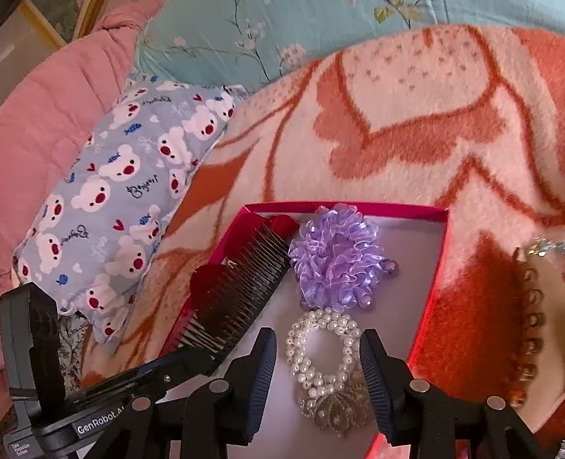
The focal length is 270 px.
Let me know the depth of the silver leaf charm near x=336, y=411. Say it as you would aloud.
thirteen centimetres

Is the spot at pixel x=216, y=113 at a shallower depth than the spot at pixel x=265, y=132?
no

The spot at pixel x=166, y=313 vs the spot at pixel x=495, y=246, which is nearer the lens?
the spot at pixel x=495, y=246

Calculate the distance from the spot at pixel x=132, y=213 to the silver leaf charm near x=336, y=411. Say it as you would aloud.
forty-one centimetres

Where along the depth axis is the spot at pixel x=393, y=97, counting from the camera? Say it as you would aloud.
twenty-eight centimetres

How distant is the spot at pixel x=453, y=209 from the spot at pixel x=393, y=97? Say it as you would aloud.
eighteen centimetres

